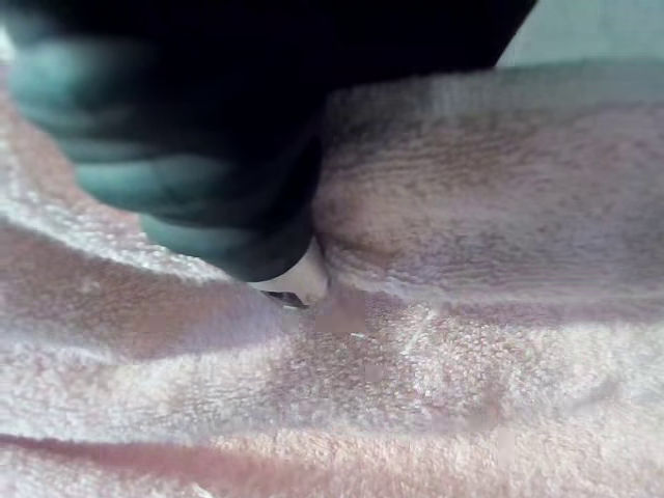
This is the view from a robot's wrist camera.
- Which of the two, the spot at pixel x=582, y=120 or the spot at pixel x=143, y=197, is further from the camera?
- the spot at pixel x=582, y=120
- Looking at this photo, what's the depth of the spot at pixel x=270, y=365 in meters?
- roughly 0.108 m
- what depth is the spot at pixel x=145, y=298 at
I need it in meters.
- roughly 0.098 m
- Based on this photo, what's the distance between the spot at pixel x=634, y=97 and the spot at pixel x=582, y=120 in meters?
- roughly 0.012 m
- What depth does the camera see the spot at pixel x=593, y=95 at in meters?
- roughly 0.079 m
